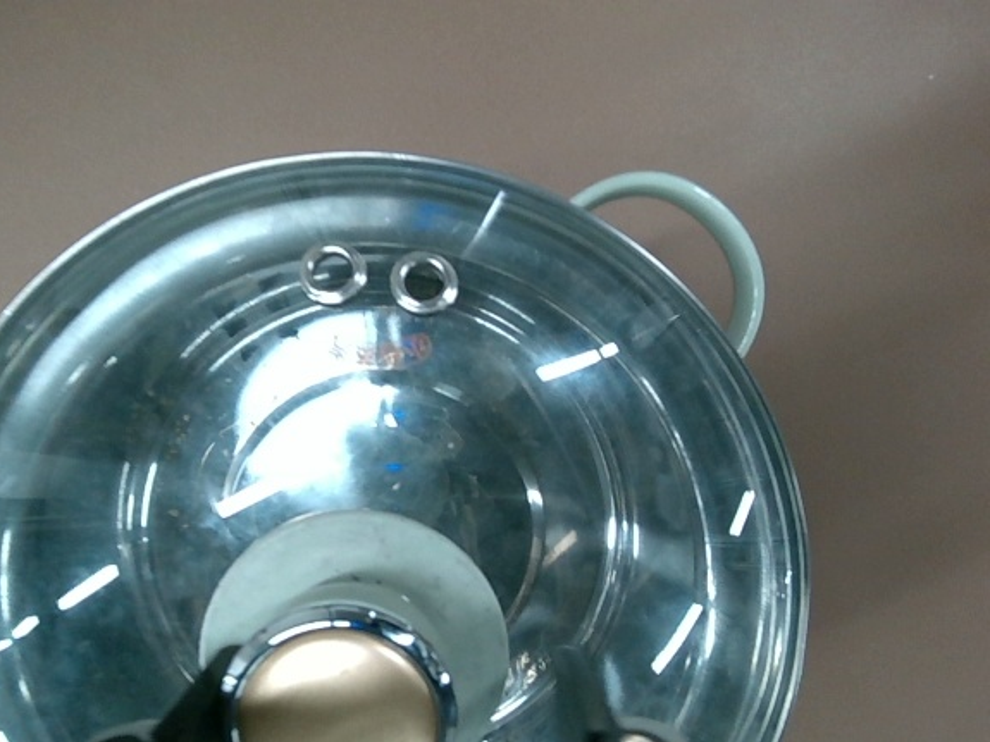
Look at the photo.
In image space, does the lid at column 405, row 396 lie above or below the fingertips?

Above.

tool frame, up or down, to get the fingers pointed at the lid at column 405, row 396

Up.

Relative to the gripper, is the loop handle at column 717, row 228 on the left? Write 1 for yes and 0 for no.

0

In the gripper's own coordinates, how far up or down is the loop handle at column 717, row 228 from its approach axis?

Up 12 cm.

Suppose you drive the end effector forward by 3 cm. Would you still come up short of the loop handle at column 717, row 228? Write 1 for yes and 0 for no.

1

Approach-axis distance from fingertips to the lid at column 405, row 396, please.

4 cm.

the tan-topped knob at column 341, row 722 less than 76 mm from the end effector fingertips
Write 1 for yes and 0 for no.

1

